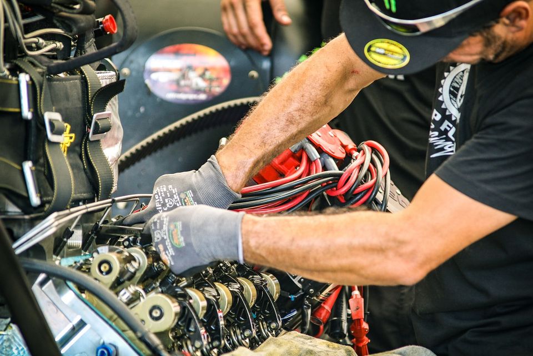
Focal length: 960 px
**Question:** Do you know how wide the wiring bundle is?
**Answer:** 0.13 m.

**Question:** Do you know how wide the glove cuff near <220, 236> is?
**Answer:** 0.08 m.

**Question:** The metal buckle near <24, 96> from the wiring bundle near <320, 176>, distance?
**Answer:** 0.56 m.

**Question:** Okay, and how long is the metal buckle near <24, 96>?
**Answer:** 0.07 m.

